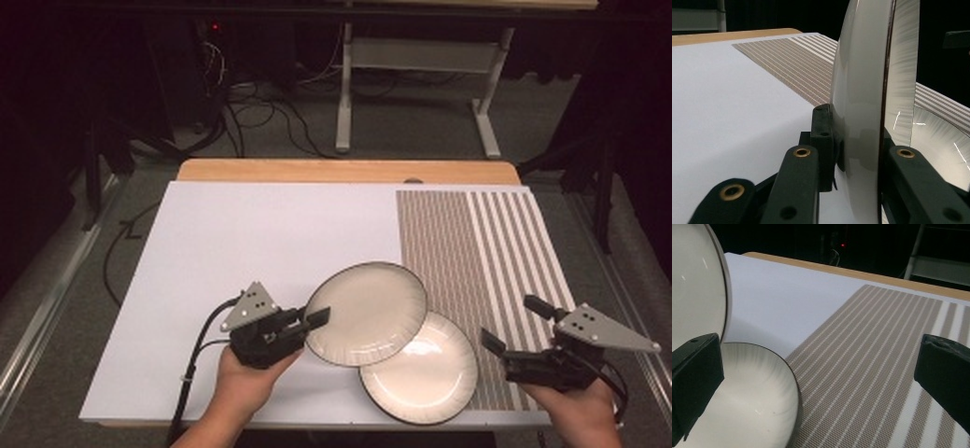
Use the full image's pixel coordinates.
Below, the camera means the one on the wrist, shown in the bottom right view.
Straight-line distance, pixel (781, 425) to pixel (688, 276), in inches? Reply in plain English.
A straight line from pixel (781, 425) to pixel (688, 276) would be 6.9 in long.
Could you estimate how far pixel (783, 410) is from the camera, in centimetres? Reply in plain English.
Along the camera's viewing axis, pixel (783, 410) is 19.3 cm out.
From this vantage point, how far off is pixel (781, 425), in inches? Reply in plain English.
The depth of pixel (781, 425) is 7.3 in.
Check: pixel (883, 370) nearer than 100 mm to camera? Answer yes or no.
No.
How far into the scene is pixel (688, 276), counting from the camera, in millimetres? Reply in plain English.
Pixel (688, 276) is at a depth of 194 mm.
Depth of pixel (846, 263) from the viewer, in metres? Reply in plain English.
Looking through the camera, pixel (846, 263) is about 1.848 m away.
